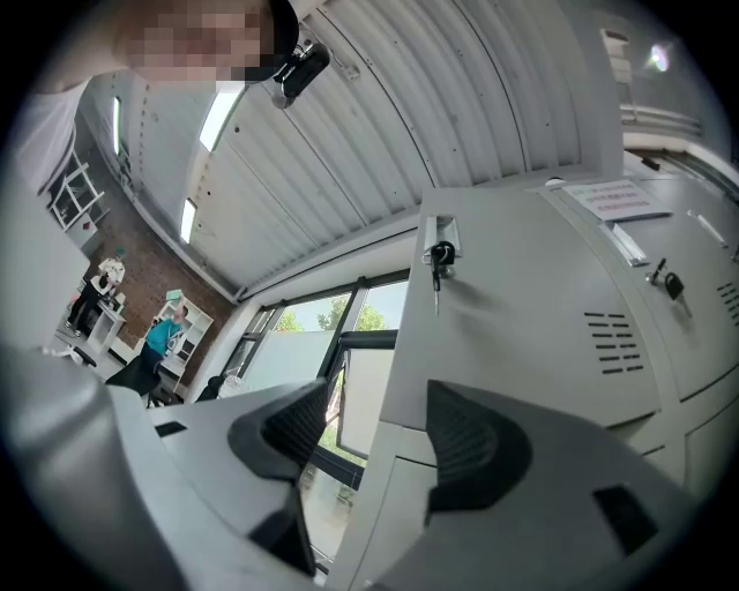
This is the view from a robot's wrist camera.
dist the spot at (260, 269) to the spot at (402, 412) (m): 3.30
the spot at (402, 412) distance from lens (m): 0.16
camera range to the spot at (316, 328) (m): 1.81
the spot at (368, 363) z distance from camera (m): 1.20
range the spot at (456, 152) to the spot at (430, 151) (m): 0.19
